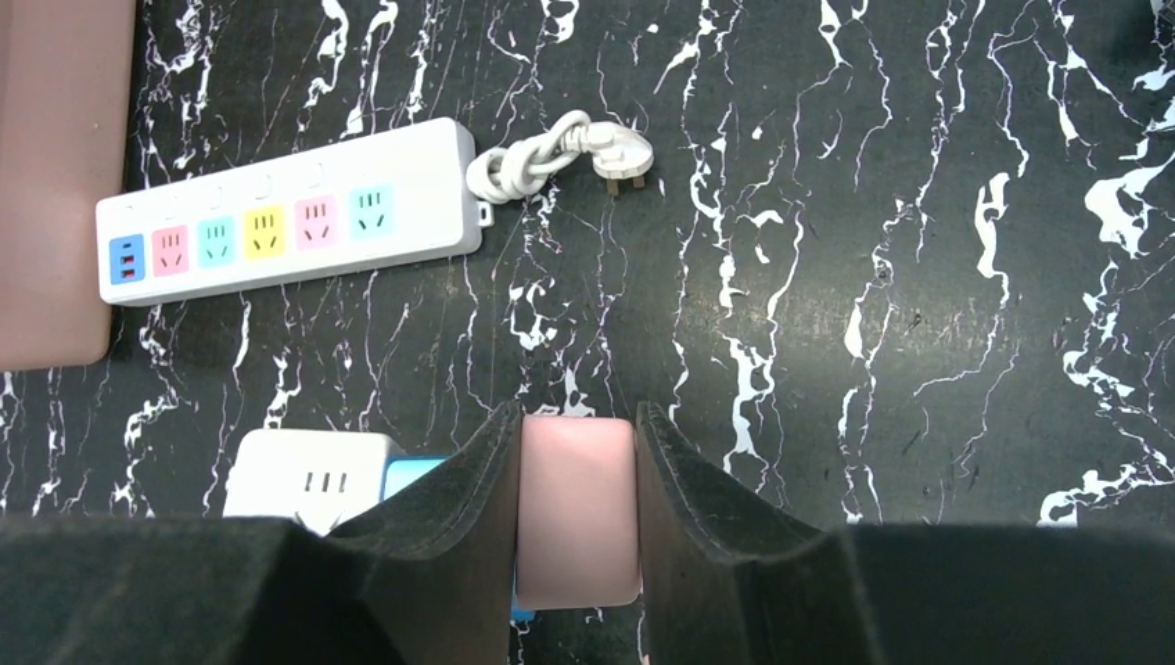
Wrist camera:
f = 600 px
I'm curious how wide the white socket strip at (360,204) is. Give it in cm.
Approximately 8.1 centimeters
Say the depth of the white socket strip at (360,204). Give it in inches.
Approximately 14.7 inches
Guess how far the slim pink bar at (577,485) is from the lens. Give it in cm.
Approximately 12.9 centimeters
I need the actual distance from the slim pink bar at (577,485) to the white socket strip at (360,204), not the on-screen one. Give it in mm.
Approximately 304 millimeters
